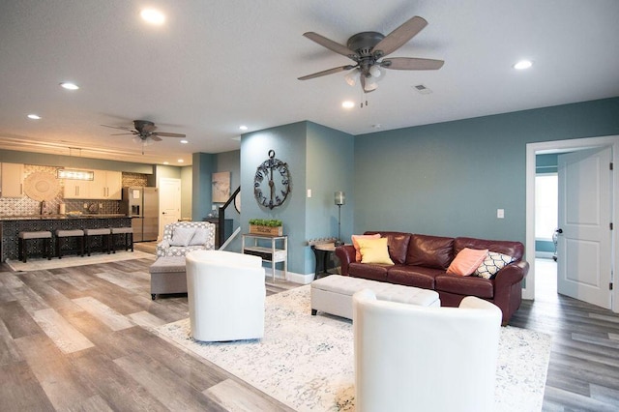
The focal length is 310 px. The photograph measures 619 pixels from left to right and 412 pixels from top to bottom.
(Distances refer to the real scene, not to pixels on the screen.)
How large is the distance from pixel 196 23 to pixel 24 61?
1.96m

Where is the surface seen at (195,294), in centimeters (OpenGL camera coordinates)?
(-101, -79, -277)

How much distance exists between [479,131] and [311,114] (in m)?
2.60

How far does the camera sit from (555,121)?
4230mm

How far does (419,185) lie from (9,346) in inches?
217

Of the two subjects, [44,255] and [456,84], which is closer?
[456,84]

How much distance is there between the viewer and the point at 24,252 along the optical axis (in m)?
6.52

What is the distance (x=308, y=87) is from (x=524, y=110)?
3.20 meters

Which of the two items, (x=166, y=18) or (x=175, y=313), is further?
(x=175, y=313)

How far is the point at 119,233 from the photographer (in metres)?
8.07

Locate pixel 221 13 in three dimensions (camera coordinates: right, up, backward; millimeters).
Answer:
(-636, 1387, -2230)

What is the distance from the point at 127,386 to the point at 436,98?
4.32 m

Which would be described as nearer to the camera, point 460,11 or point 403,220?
point 460,11

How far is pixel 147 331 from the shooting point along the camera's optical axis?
10.2 feet

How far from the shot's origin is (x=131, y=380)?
223 centimetres

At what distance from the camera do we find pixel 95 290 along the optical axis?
4531 millimetres

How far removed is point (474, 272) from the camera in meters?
3.69

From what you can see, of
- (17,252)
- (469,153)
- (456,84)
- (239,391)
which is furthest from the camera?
(17,252)

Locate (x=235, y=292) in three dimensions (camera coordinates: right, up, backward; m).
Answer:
(-0.66, -0.77, -2.78)

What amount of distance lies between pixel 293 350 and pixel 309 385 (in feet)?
1.78

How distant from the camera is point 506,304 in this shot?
3.32 m

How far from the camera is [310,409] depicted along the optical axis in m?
1.94

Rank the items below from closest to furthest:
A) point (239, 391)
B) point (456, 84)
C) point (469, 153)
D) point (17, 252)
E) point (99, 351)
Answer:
point (239, 391) < point (99, 351) < point (456, 84) < point (469, 153) < point (17, 252)
